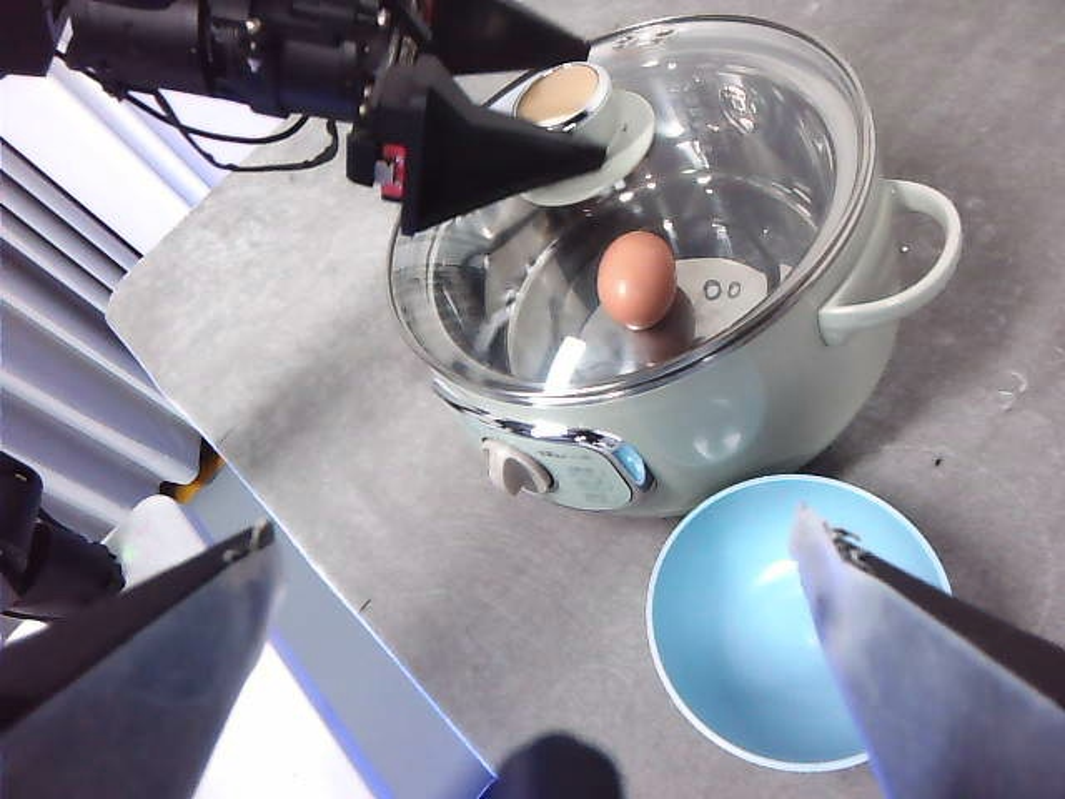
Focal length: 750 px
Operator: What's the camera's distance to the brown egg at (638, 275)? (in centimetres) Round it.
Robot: About 38 cm.
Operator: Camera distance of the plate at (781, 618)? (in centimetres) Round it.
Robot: About 35 cm.
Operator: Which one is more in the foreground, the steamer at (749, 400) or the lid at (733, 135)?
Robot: The steamer.
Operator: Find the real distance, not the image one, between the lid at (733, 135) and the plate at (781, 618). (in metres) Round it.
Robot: About 0.24 m.
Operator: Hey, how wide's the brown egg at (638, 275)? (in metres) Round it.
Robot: About 0.04 m.
